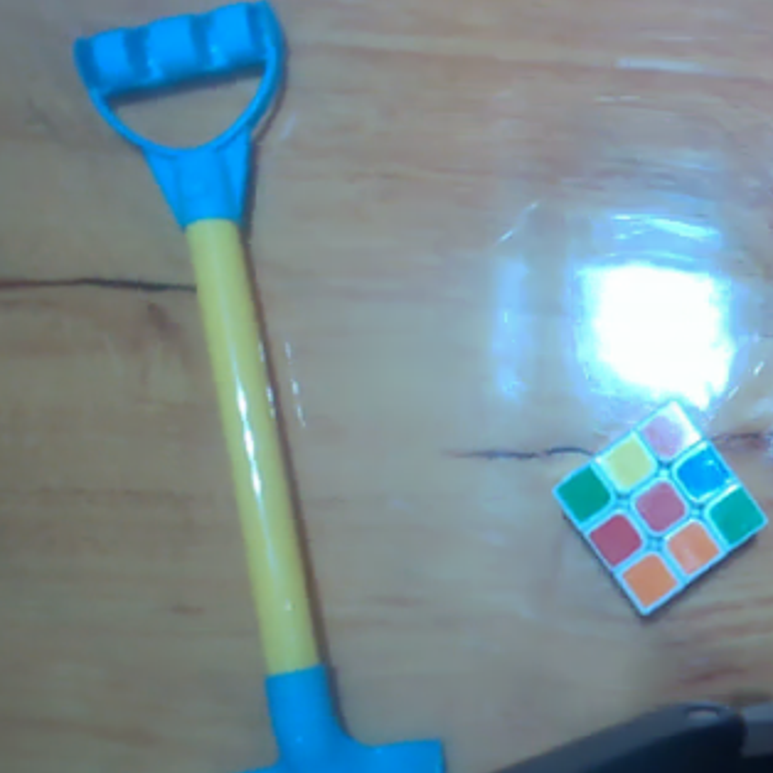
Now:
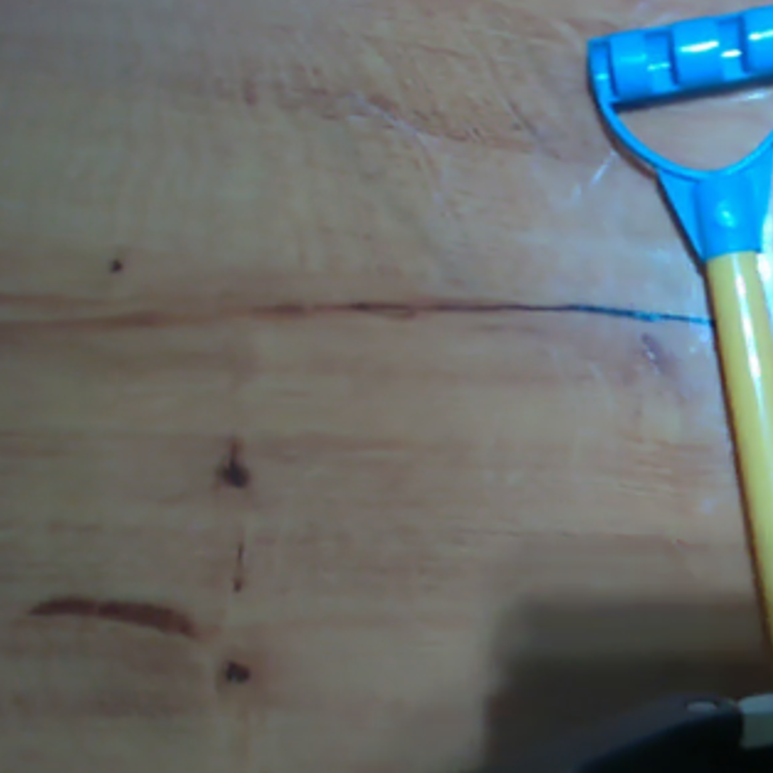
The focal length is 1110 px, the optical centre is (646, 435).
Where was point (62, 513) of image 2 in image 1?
out of view
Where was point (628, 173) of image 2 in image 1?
[133, 158]
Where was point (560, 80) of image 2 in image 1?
[71, 76]
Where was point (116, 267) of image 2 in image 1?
out of view
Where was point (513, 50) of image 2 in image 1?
[29, 51]
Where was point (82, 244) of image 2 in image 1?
out of view
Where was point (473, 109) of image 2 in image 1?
out of view
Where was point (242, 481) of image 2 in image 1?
out of view
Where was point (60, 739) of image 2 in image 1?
out of view
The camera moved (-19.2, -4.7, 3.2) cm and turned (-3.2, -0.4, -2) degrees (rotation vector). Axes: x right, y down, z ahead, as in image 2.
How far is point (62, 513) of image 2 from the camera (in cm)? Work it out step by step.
In image 1: out of view, so can't triangulate
Depth by eye ≈ 41.4 cm
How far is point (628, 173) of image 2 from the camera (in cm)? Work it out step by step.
In image 1: (133, 158)
Lens distortion: small
Without the rotation = (133, 158) rotated by (3.2, 0.4, 2) degrees = (145, 74)
Parallax in x = 145 - 628 = -483 px
Pixels from centre = 145 - 646 = -501 px
Depth = (focal length × move right - pixels from centre × move ahead) / parallax = (1110 × (-19.2) - (-501) × 3.2) / (-483) = (-21312 - (-1603.2)) / (-483) = -19708.8 / (-483) = 40.8 cm
